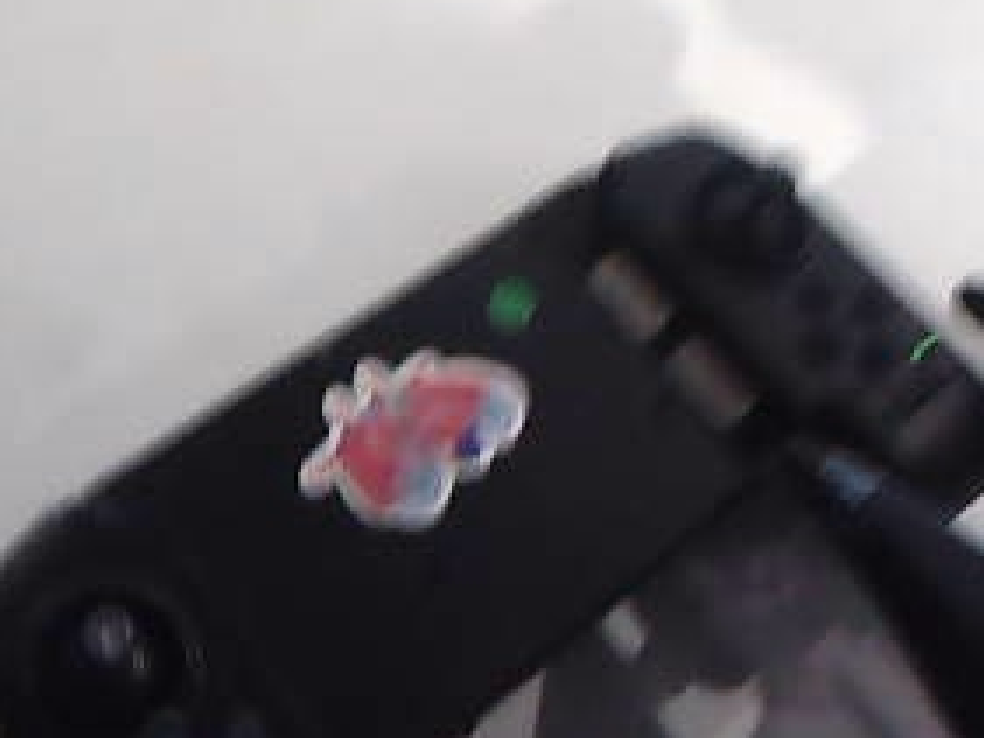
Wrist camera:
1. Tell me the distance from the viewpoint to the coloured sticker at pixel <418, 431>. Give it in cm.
about 33.0 cm
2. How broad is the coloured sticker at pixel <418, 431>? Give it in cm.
about 3.6 cm
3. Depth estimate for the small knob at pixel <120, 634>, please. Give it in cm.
about 28.9 cm
